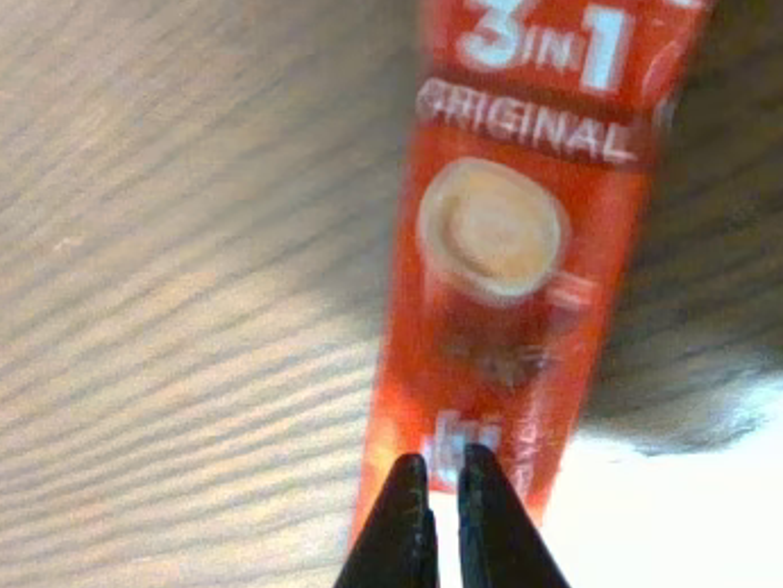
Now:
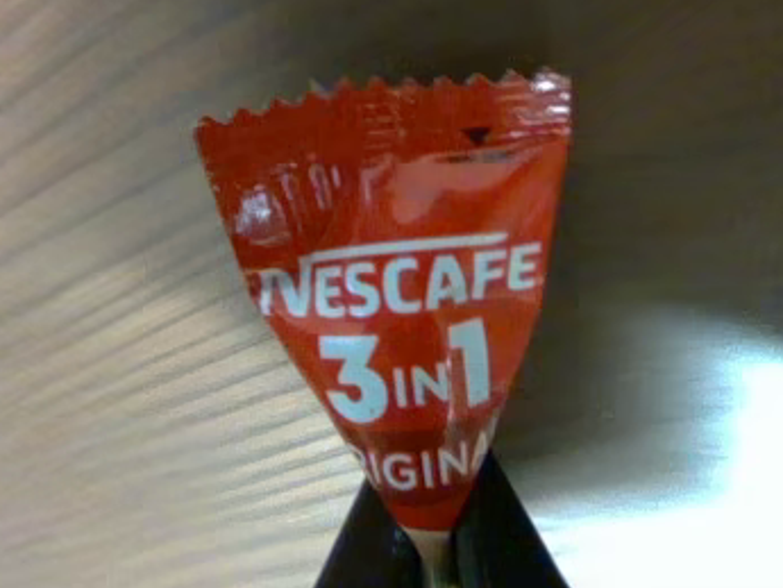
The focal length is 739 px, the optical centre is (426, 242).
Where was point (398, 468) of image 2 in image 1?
moved
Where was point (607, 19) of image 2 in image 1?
out of view
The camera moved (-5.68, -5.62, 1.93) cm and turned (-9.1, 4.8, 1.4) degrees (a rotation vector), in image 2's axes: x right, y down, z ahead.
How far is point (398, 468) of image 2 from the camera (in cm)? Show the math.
Match in image 1: it moved, so can't triangulate
Estimated depth ≈ 7.1 cm
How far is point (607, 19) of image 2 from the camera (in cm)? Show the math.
Match in image 1: out of view, so can't triangulate
Estimated depth ≈ 6.2 cm
